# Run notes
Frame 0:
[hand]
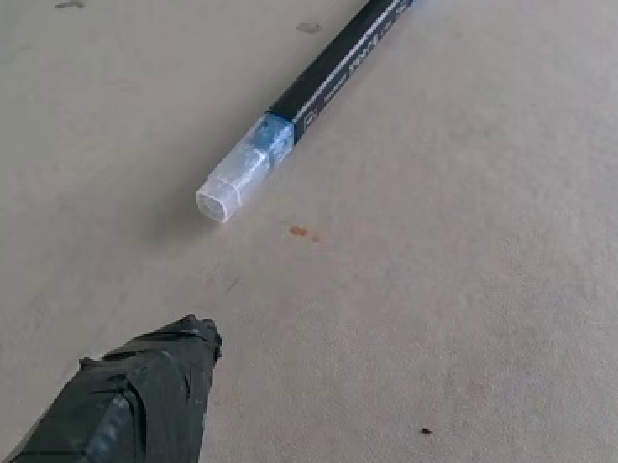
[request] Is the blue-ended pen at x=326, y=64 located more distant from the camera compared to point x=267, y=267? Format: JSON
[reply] {"estimate": true}
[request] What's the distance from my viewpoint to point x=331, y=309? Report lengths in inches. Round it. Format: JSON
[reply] {"estimate_in": 6}
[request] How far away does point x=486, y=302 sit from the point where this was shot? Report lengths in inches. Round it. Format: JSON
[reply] {"estimate_in": 6}
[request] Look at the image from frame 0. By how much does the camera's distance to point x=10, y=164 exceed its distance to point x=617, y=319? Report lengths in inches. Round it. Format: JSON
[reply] {"estimate_in": 1}
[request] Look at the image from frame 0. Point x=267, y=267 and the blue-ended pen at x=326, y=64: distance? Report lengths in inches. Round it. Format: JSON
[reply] {"estimate_in": 3}
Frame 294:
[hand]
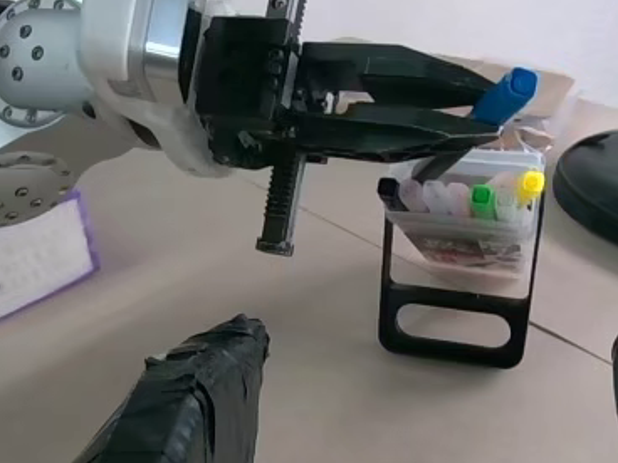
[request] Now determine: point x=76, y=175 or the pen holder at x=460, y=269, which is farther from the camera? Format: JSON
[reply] {"estimate": "pen holder at x=460, y=269"}
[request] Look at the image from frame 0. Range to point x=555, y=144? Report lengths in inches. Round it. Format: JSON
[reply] {"estimate_in": 7}
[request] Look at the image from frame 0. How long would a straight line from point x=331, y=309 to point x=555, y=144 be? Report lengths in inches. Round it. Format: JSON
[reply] {"estimate_in": 3}
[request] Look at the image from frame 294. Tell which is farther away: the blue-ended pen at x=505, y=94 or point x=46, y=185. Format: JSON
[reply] {"estimate": "point x=46, y=185"}
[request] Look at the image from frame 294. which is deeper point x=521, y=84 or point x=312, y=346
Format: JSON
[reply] {"estimate": "point x=312, y=346"}
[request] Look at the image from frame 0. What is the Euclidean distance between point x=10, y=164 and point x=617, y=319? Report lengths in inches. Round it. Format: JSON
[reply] {"estimate_in": 6}
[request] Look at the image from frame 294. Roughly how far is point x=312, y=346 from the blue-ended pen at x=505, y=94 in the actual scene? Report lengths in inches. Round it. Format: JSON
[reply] {"estimate_in": 6}
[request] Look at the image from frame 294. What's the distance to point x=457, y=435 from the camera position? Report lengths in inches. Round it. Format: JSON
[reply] {"estimate_in": 11}
